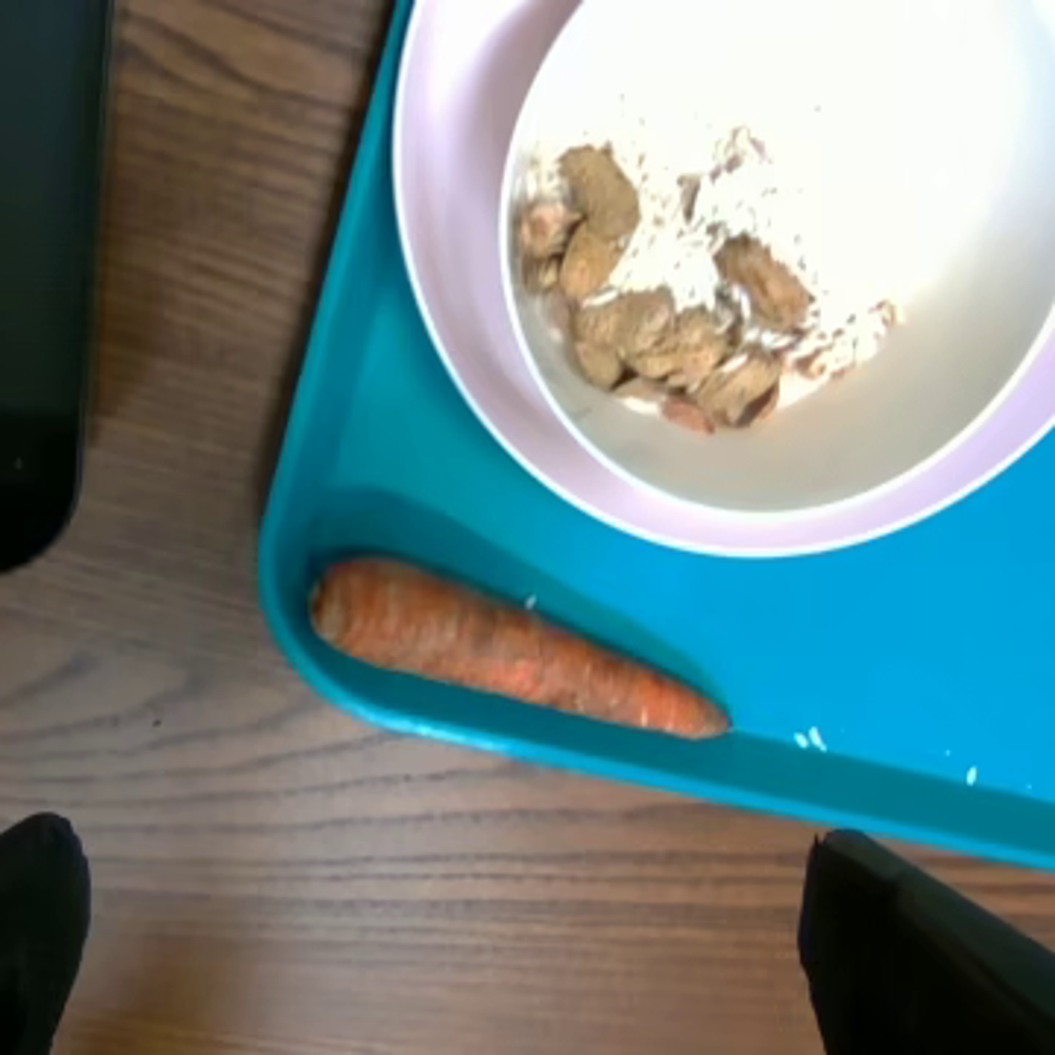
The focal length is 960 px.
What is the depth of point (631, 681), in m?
0.256
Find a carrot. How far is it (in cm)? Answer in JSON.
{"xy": [402, 619], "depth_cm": 23.1}
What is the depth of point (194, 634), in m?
0.256
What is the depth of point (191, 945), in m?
0.289
